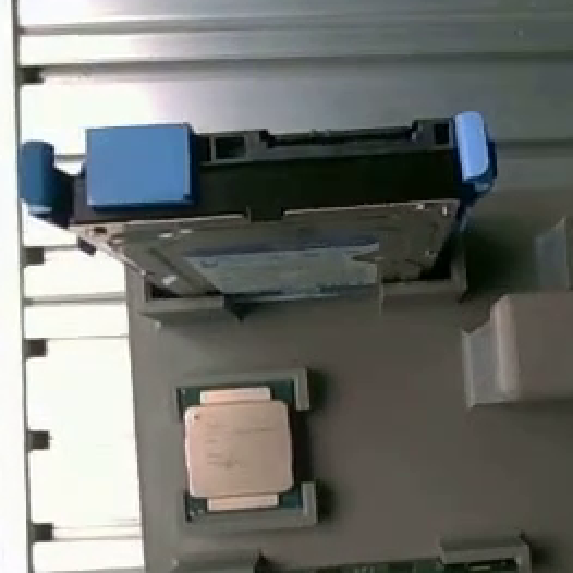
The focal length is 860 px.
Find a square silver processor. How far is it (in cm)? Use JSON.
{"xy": [240, 458], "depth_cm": 34.9}
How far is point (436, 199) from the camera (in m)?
0.220
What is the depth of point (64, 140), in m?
0.374
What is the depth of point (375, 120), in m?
0.380
